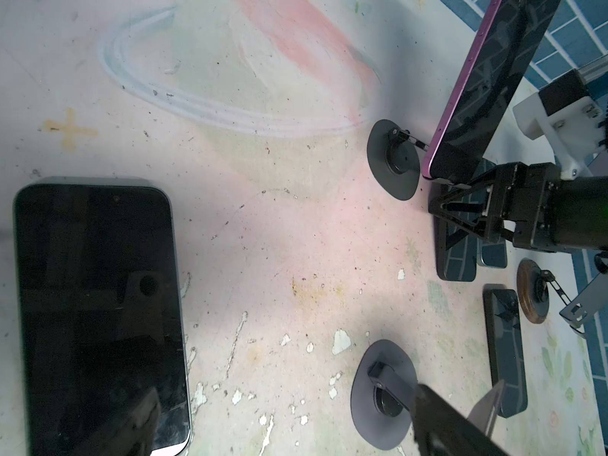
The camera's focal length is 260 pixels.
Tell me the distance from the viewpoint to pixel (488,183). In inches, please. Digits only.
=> 9.9
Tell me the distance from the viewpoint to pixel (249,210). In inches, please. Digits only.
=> 7.6
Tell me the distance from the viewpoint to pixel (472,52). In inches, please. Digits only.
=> 8.2
